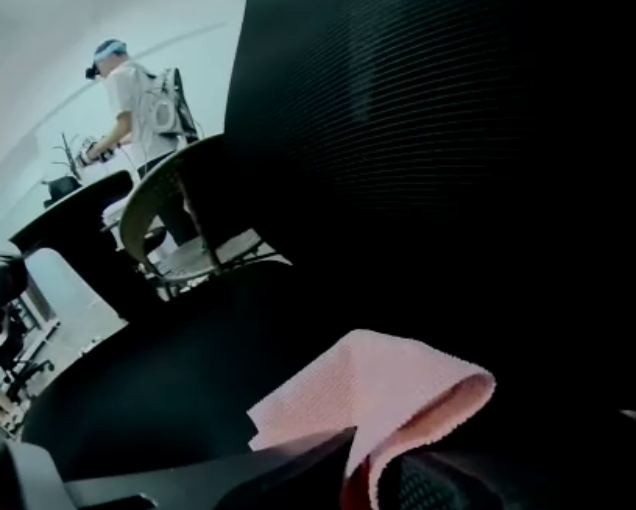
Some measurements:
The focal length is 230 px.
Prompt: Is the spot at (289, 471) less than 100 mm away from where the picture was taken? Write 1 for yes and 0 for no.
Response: 1

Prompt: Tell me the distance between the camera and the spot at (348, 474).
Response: 70 mm

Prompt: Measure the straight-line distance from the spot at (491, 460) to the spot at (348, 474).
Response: 58 mm

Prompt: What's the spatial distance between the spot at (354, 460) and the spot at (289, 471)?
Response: 35 mm

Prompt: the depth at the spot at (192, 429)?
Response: 150 mm

